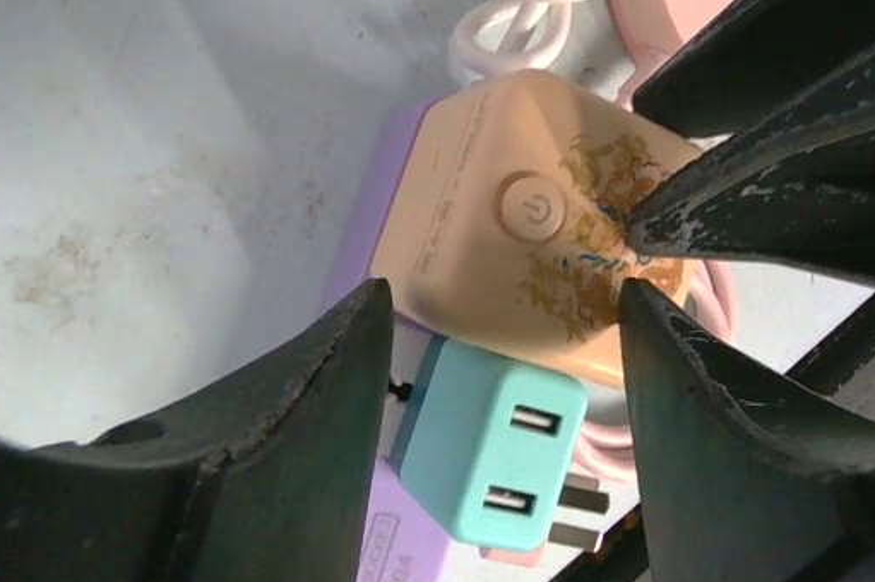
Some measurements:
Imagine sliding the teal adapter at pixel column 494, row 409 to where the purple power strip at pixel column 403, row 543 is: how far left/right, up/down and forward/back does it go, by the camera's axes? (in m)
left 0.025, down 0.044, forward 0.034

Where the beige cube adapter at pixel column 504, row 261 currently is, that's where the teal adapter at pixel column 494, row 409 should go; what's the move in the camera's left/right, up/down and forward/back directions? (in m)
right 0.002, up 0.032, back 0.013

